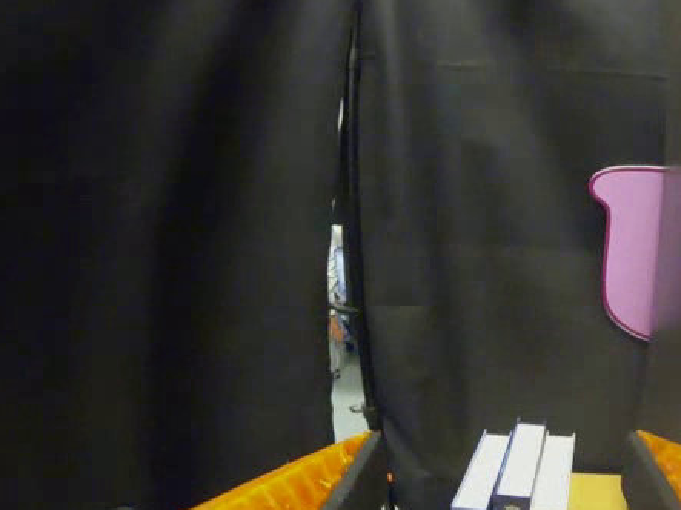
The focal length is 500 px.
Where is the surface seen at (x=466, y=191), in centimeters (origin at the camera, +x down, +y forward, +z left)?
(-10.2, 67.0, -17.6)

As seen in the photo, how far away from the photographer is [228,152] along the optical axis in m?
0.570

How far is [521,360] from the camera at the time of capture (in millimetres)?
692

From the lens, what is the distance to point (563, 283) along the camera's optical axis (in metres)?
0.642

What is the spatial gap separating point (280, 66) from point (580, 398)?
2.302 feet

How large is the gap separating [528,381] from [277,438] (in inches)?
15.62

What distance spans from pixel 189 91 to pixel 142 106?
0.214 ft

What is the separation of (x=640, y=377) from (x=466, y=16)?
2.220ft

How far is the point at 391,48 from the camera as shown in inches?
25.80

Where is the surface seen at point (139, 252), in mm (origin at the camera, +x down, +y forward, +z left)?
(0, 482, 212)

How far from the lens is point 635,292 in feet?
1.928

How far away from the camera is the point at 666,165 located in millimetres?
491

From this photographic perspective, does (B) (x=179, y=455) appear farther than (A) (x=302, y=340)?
No

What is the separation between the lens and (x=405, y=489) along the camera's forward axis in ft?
2.690

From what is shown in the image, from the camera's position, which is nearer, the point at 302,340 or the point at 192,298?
the point at 192,298

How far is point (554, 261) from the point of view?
0.641m

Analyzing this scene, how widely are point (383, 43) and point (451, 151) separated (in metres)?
0.209

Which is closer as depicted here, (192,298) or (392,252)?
(192,298)

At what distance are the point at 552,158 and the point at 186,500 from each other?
0.735 metres

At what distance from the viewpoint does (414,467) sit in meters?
0.793

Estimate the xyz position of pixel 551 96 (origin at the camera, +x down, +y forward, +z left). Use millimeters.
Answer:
(-250, 593, -277)
